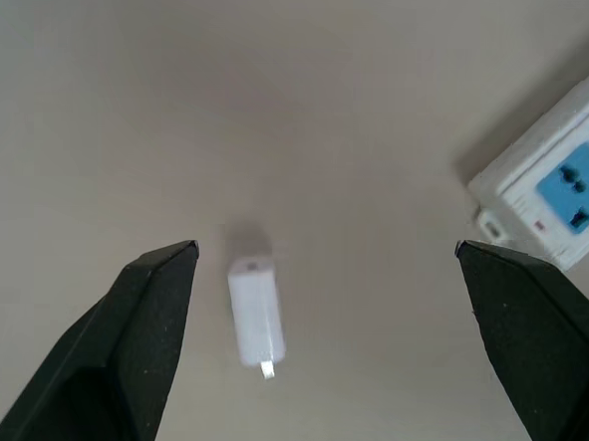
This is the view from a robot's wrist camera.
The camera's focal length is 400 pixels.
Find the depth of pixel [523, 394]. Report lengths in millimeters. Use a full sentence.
Pixel [523, 394] appears at a camera distance of 75mm.
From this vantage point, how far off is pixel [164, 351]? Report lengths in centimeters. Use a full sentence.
Pixel [164, 351] lies at roughly 7.6cm from the camera.
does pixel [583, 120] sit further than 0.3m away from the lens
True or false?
False
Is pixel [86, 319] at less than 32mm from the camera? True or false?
False
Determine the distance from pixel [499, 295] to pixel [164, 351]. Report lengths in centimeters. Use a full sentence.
The actual distance between pixel [499, 295] and pixel [164, 351] is close to 7.0cm.
